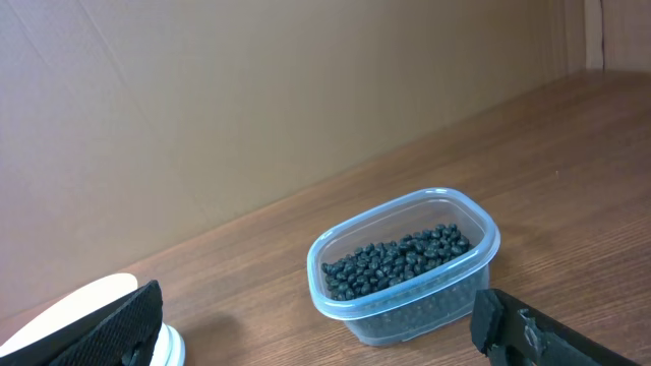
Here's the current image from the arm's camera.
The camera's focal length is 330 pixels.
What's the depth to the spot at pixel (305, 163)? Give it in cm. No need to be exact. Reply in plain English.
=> From the viewpoint of this photo, the spot at pixel (305, 163) is 62 centimeters away.
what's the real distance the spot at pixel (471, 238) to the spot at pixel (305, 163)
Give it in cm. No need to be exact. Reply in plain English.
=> The estimated distance from the spot at pixel (305, 163) to the spot at pixel (471, 238) is 37 centimeters.
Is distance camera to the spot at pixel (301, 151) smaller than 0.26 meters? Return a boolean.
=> False
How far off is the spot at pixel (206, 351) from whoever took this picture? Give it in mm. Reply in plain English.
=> The distance from the camera to the spot at pixel (206, 351) is 364 millimeters.
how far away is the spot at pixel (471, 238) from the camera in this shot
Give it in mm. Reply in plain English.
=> The spot at pixel (471, 238) sits 300 millimeters from the camera.
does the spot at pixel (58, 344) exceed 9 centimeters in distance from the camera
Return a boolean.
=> False
